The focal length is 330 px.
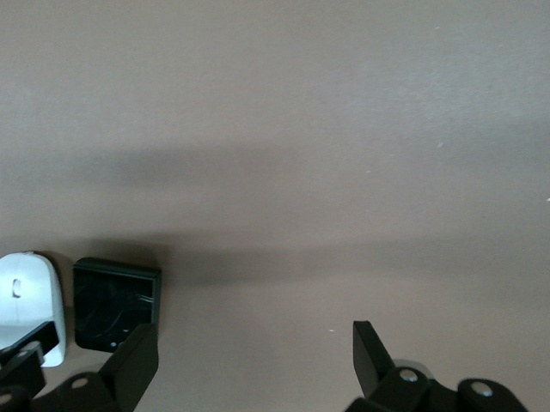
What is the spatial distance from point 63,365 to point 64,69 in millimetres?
272

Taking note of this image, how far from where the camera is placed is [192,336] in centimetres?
30.4

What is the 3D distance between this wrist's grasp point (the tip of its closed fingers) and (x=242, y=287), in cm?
12.8

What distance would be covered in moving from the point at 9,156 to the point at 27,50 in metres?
0.087

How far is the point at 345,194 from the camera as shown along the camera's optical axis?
26.7cm

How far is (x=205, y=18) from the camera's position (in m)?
0.242

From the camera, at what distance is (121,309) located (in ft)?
0.909

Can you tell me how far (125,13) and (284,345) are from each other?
0.300 meters

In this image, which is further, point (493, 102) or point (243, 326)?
point (243, 326)

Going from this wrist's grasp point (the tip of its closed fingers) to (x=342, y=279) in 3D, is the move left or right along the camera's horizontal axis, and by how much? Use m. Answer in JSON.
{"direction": "right", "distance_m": 0.066}

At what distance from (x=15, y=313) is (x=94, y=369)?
87 mm

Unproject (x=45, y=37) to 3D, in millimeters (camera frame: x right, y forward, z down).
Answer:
(-176, 251, -129)

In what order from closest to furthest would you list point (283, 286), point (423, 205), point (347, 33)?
point (347, 33) → point (423, 205) → point (283, 286)

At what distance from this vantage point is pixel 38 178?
276 millimetres

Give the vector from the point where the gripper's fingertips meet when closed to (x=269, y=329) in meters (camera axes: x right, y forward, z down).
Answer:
(0.004, 0.134, 0.050)

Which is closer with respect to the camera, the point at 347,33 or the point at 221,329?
the point at 347,33

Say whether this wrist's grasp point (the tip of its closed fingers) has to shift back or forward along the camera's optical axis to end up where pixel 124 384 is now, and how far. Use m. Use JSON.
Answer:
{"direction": "back", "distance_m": 0.046}

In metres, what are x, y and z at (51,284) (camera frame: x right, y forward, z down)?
(-0.193, 0.281, 0.066)

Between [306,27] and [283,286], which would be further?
[283,286]

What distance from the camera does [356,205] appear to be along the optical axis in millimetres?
269

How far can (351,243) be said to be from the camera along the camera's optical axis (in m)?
0.276

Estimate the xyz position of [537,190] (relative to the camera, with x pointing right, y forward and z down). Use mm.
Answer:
(205, 259, -13)

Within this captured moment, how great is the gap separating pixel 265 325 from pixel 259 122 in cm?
17.6

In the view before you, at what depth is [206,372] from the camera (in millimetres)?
311

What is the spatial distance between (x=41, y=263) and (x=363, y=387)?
0.909 feet

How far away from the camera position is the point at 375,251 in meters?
0.276

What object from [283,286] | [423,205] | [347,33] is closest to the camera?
[347,33]
